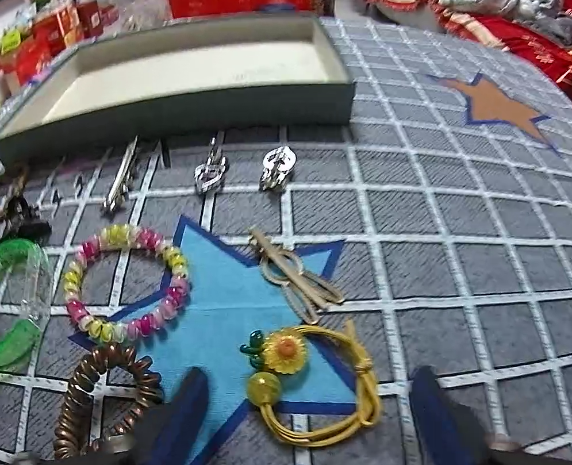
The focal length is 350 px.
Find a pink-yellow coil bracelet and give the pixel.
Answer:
[73, 287]

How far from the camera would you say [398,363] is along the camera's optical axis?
135 mm

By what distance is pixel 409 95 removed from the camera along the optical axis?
29.2cm

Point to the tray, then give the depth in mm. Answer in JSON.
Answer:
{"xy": [174, 120], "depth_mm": 231}

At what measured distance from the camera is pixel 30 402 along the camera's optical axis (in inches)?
4.68

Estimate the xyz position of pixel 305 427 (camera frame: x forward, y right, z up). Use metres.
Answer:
(0.119, 0.007, -0.073)

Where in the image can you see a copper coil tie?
(88, 391)

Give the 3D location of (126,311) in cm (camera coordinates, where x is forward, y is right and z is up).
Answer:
(15.2, -7.6, -3.5)

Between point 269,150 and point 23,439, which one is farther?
point 269,150

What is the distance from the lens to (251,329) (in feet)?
0.480

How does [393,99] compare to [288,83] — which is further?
[393,99]

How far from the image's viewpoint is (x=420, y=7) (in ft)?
4.663

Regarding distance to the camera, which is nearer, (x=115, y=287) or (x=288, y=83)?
(x=115, y=287)

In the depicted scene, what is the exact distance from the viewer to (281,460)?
11.1 centimetres

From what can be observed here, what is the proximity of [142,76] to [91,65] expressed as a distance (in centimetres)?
11.1

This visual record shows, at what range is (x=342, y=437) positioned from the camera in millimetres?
114

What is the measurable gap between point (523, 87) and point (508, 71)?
1.83 inches

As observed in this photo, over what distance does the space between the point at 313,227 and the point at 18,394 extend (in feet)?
0.574

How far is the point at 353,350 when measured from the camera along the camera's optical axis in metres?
0.131

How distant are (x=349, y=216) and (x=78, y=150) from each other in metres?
0.206

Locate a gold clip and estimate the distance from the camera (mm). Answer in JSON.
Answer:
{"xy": [294, 275], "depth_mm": 162}

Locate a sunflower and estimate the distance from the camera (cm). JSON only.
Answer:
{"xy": [286, 349], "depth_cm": 13.1}
